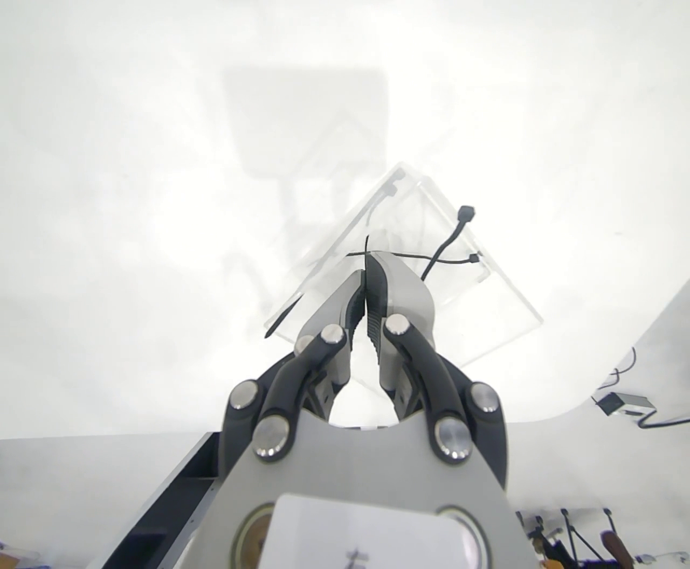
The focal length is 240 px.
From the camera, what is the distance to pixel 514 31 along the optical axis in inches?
3.60

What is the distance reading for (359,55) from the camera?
0.307ft

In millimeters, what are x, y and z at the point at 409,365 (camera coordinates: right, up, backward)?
(14, -32, -77)

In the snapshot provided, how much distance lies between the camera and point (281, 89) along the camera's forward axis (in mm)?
98

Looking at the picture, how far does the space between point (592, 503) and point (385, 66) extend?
413.6 centimetres

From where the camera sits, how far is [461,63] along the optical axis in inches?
3.78

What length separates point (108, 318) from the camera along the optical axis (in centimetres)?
15.7

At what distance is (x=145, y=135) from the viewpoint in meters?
0.10

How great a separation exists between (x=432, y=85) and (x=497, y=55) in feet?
0.09

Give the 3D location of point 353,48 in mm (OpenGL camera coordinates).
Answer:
(-5, 84, -92)

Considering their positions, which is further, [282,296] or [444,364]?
[282,296]

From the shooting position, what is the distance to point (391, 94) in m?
0.10

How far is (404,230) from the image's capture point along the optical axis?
13.3cm

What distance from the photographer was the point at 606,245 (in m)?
0.14

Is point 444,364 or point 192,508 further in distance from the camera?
point 192,508

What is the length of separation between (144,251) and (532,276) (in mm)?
231

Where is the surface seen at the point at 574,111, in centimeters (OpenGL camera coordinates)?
(9.2, 6.8, -10.6)

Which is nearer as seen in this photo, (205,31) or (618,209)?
(205,31)

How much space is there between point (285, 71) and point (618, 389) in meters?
2.19

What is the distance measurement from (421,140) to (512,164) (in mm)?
47

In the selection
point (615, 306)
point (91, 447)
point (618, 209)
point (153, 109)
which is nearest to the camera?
point (153, 109)

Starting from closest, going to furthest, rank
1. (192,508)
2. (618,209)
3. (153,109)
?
(153,109) < (618,209) < (192,508)

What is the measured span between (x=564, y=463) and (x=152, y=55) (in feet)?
9.63
